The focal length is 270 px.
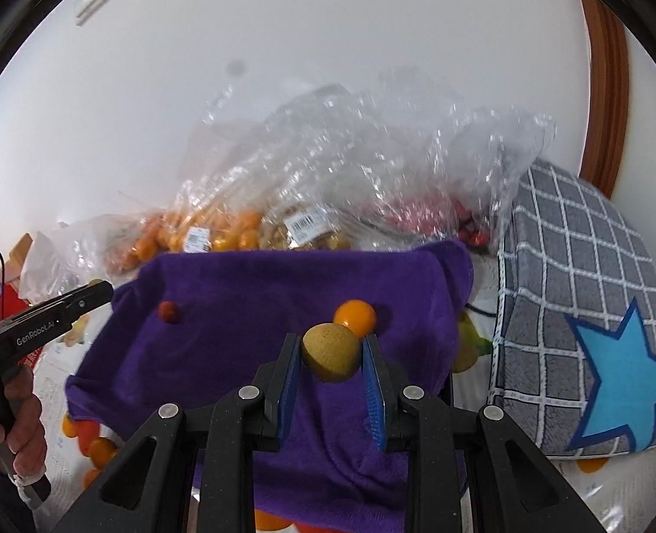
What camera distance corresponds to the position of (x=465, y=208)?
224 millimetres

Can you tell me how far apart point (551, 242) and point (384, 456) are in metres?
0.23

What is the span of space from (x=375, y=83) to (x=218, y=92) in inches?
8.47

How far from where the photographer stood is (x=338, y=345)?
0.354 feet

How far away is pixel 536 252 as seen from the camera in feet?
0.59

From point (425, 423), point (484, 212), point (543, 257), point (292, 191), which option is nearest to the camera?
point (425, 423)

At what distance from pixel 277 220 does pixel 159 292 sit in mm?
170

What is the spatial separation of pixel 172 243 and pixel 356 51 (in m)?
0.37

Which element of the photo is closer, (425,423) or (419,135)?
(425,423)

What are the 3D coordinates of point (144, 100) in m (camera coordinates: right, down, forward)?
(-0.294, -0.267, 0.289)

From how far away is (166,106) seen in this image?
30.0 cm

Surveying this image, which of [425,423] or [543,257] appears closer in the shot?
[425,423]

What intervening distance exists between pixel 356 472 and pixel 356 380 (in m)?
0.07

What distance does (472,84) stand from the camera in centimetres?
25.8

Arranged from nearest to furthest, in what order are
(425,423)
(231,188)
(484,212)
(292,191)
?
(425,423), (484,212), (292,191), (231,188)

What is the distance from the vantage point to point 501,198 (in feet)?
0.62

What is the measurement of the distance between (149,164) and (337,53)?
34.8 centimetres

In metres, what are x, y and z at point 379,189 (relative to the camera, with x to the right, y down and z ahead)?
(0.055, -0.083, 0.276)

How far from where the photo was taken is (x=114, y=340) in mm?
214

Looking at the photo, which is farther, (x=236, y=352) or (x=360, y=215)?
(x=360, y=215)

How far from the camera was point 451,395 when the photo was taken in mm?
130

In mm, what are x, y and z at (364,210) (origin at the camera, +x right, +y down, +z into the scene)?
(38, -59, 274)

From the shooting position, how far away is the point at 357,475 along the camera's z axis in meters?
0.12
